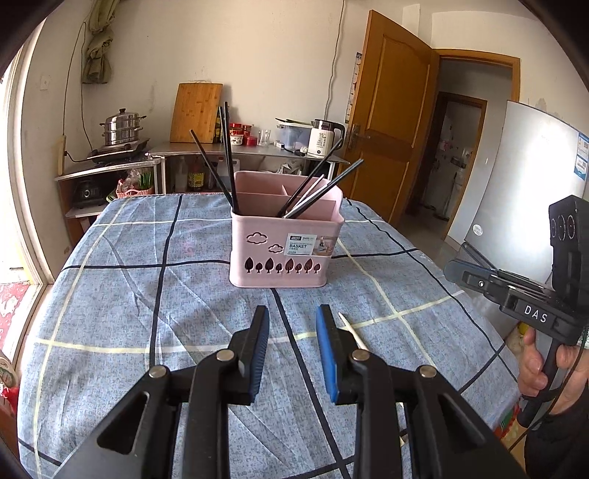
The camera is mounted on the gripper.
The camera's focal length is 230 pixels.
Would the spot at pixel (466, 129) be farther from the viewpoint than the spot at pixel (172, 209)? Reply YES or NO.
YES

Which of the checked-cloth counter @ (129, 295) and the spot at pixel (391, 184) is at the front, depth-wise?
the checked-cloth counter @ (129, 295)

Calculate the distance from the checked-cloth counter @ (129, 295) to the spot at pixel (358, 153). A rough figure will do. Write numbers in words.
one hundred fifty-seven centimetres

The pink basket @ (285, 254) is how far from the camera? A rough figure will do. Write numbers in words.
thirty centimetres

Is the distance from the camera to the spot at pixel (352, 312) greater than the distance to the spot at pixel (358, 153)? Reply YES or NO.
NO

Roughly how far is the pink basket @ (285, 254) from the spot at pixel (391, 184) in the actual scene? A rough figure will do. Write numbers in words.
one hundred seventy-two centimetres

